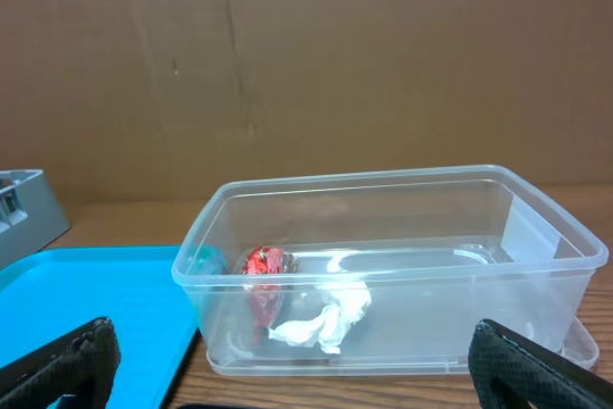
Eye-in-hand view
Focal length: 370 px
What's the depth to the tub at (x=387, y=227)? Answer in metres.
0.442 metres
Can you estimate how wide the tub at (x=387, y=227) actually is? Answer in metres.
0.290 metres
